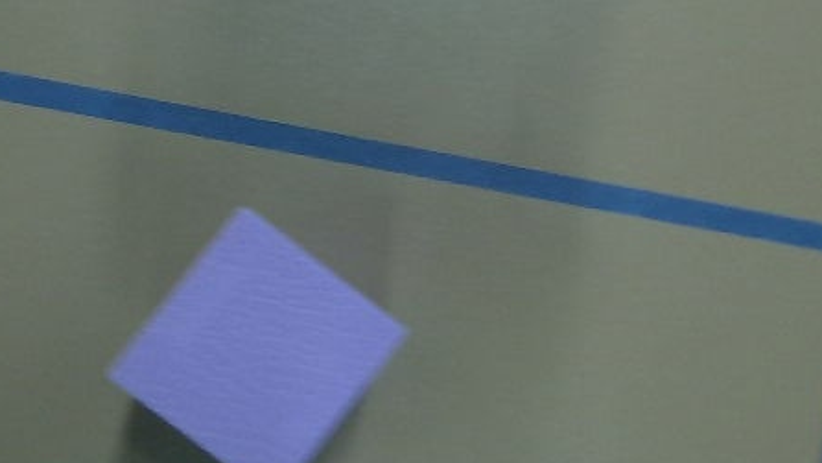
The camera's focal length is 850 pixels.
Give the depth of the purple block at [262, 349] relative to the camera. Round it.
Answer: The depth is 0.24 meters.
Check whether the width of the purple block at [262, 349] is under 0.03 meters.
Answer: no
